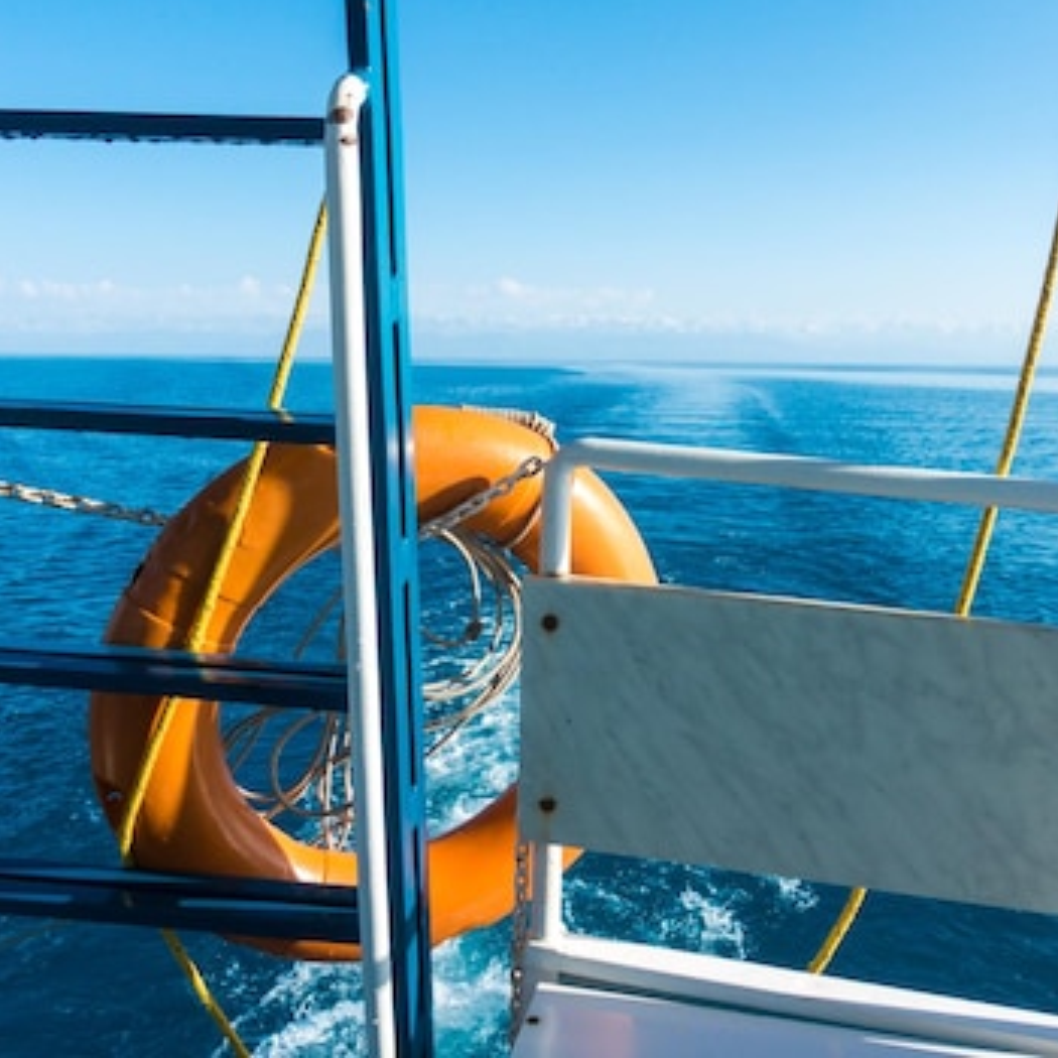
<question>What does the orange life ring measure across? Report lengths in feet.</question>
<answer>2.3 feet</answer>
